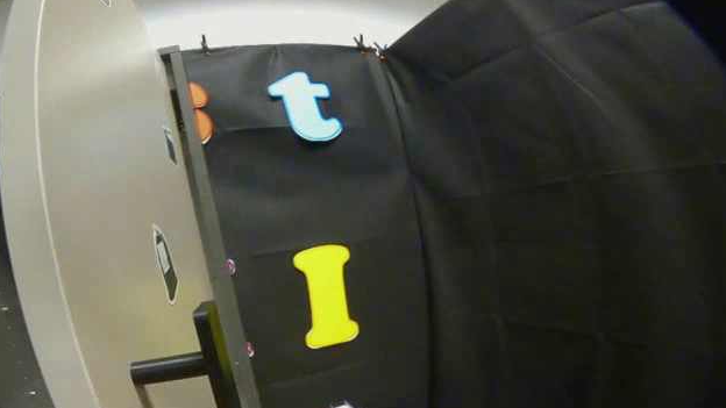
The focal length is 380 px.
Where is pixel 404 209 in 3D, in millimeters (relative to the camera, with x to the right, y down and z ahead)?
(126, 16, 1160)

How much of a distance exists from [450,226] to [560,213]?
14.99 inches

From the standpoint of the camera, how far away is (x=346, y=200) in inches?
42.95

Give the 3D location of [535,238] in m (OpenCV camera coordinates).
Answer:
(0.409, 0.065, 0.831)

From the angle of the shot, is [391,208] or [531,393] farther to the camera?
[391,208]

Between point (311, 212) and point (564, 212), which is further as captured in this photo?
point (311, 212)

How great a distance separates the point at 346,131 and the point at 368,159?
0.116 meters

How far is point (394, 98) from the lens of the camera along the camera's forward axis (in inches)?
50.04

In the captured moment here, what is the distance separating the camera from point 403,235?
1136 millimetres

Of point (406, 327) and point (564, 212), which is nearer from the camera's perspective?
point (564, 212)

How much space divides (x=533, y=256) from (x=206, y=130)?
0.908 metres

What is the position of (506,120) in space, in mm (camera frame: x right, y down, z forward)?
(360, -247, 873)

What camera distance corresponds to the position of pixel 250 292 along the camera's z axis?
92.0cm

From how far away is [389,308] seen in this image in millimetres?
1066

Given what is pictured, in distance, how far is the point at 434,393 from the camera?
104.8 centimetres

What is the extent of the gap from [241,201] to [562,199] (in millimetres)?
785

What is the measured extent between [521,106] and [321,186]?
60.0cm

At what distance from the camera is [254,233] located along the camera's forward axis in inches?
37.86

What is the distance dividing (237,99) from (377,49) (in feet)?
1.967

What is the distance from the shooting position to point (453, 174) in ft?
3.521

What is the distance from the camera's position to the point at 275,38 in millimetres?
1216
